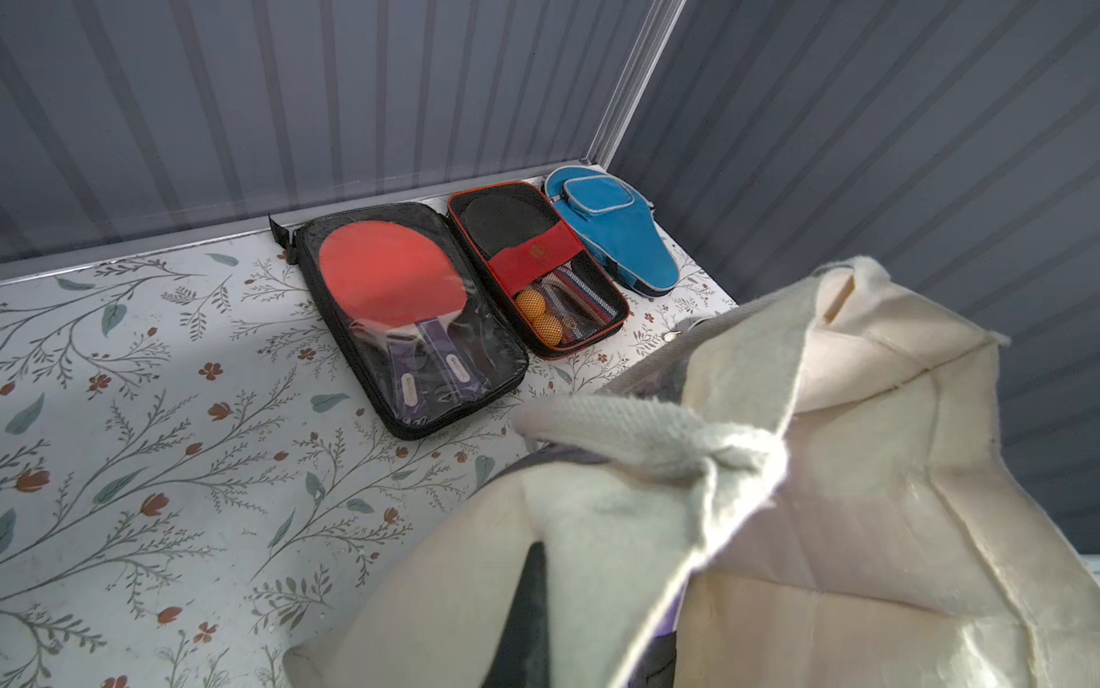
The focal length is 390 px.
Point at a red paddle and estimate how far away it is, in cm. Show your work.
Pixel: (395, 285)
Edges: (363, 337), (462, 281)
Size in the image = sqrt((462 - 363)^2 + (337 - 281)^2) = 114 px
True size ≈ 13.0 cm
Depth = focal length * true size / size in the image = 390 * 13.0 / 114 = 44.5 cm
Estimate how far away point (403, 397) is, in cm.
36.8
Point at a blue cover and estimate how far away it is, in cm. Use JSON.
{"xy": [601, 206], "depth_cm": 64.1}
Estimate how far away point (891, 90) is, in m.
0.50
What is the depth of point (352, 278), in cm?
41.3
